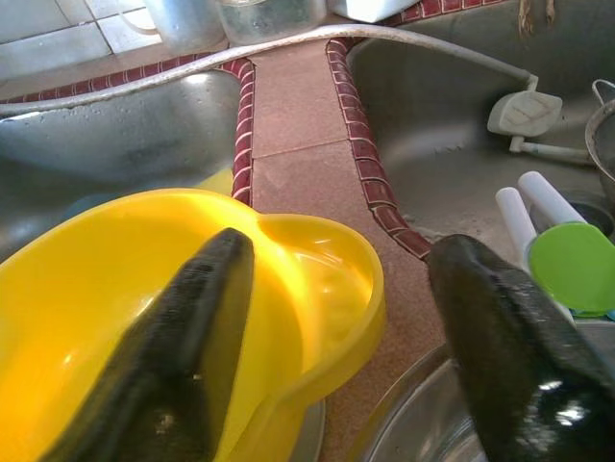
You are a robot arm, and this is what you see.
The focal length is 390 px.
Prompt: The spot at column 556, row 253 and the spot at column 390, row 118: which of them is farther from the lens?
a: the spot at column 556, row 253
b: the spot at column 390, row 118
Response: b

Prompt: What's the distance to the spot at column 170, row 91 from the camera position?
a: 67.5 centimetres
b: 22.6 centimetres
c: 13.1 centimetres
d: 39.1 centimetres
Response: d

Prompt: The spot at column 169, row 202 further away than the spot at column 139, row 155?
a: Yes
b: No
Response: b

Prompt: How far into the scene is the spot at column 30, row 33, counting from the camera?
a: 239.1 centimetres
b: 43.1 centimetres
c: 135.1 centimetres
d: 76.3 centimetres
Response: b

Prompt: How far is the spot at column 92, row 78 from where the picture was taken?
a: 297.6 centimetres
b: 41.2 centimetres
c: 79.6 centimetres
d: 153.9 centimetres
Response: b

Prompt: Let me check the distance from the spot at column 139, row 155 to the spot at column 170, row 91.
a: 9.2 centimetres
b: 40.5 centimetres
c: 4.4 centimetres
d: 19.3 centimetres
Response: a

